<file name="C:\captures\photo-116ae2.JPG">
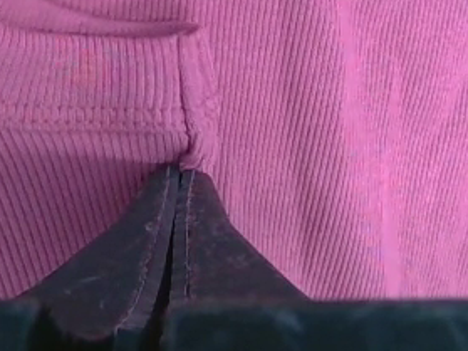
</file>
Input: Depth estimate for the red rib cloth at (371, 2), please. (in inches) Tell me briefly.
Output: 6.5 inches, roughly.
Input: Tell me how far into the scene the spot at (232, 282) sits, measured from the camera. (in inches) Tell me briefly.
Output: Close to 3.3 inches.
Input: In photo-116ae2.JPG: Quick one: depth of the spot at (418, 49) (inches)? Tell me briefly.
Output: Somewhere near 6.9 inches.
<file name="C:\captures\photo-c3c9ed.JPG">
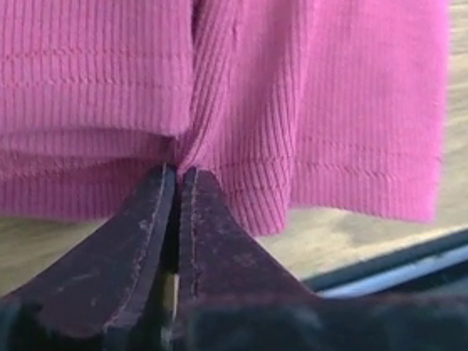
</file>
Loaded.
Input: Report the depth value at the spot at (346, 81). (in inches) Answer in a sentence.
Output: It's about 6.3 inches away.
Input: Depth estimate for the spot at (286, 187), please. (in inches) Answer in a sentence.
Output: The spot at (286, 187) sits about 6.1 inches away.
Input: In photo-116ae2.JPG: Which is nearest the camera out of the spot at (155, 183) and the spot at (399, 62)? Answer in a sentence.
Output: That would be the spot at (155, 183).
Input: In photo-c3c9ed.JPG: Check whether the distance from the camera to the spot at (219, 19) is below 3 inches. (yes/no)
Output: no
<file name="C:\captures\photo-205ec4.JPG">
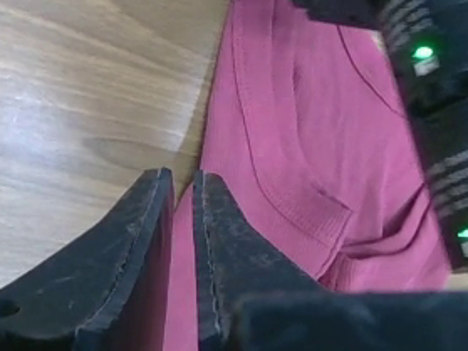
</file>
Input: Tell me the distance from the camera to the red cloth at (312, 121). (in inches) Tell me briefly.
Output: Roughly 13.7 inches.
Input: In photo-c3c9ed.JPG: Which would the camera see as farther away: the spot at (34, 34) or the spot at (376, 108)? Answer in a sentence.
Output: The spot at (376, 108) is deeper.
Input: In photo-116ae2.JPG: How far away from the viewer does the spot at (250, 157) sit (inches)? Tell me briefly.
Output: Roughly 6.5 inches.
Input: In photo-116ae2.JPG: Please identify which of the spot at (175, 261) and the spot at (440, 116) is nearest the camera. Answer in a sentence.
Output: The spot at (175, 261) sits closer.
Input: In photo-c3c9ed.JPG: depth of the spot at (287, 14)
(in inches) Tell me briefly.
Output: Around 5.8 inches.
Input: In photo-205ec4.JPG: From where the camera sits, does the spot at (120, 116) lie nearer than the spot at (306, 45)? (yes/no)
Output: yes
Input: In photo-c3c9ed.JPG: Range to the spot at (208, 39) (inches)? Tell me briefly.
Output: About 5.6 inches from the camera.
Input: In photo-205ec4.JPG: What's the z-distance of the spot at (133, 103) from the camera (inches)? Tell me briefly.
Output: Around 11.4 inches.
